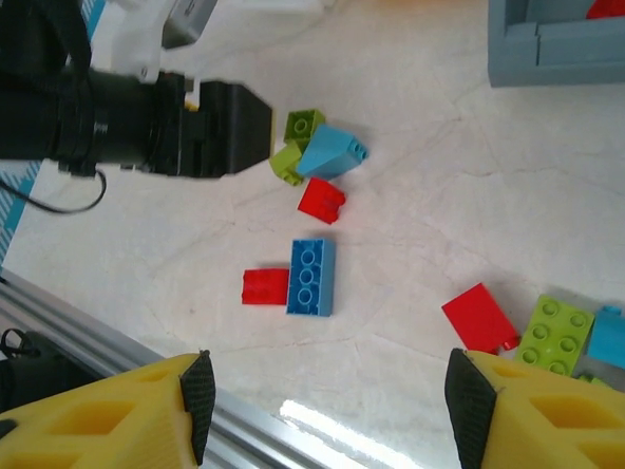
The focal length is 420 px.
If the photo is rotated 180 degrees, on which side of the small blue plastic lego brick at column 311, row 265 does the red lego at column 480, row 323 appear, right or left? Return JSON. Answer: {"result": "left"}
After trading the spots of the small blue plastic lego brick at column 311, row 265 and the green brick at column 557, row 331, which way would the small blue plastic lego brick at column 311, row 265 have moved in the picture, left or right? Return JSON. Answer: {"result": "right"}
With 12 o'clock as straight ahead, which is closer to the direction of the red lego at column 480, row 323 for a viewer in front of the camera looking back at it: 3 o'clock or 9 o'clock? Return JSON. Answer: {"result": "9 o'clock"}
